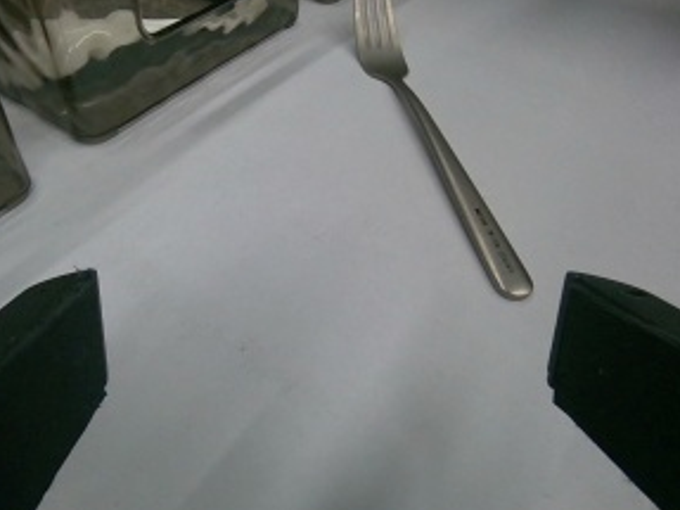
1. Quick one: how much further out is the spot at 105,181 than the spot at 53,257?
Approx. 2.5 cm.
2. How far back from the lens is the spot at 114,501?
Approx. 11.9 cm.
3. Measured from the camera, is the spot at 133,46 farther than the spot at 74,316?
Yes.
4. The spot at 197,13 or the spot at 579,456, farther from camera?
The spot at 197,13.
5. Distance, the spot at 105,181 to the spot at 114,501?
Approx. 11.6 cm.
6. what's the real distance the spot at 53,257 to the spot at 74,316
Approx. 10.0 cm.
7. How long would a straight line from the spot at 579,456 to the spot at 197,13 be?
Approx. 21.2 cm.
